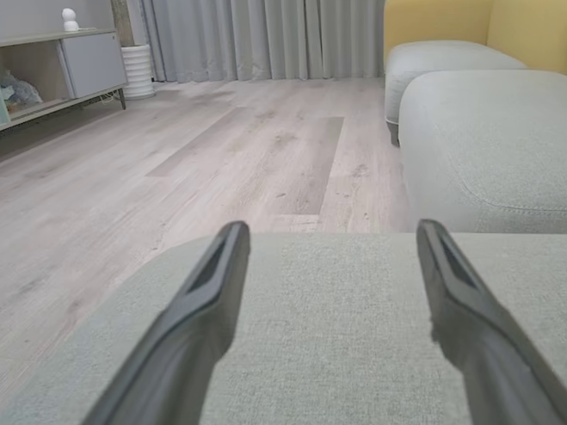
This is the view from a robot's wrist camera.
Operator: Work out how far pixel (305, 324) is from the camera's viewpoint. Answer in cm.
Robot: 30.6 centimetres.
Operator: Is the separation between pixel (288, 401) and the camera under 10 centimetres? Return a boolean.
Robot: False
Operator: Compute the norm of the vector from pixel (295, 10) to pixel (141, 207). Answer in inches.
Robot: 102.7 inches.
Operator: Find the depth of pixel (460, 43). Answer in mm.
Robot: 2253 millimetres.
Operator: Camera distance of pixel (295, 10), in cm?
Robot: 339.3 centimetres.
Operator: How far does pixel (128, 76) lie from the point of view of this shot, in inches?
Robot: 119.8 inches.
